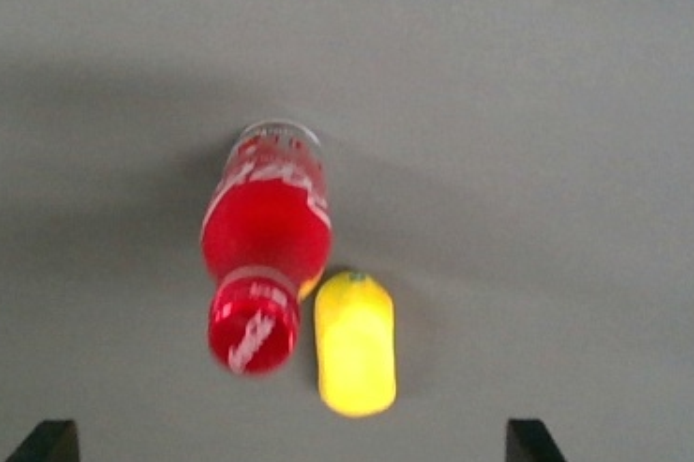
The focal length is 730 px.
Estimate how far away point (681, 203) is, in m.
0.399
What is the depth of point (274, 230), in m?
0.261
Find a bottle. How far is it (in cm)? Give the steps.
Pixel: (265, 235)
Opposite edges: (201, 246), (329, 246)
Apparent size = 329 - 201 = 128 px
True size: about 4.9 cm
Distance = focal length * true size / apparent size = 730 * 4.9 / 128 = 27.9 cm
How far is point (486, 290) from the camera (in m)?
0.410
